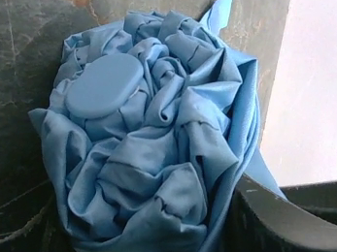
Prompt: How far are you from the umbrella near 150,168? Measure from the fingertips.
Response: roughly 6.1cm

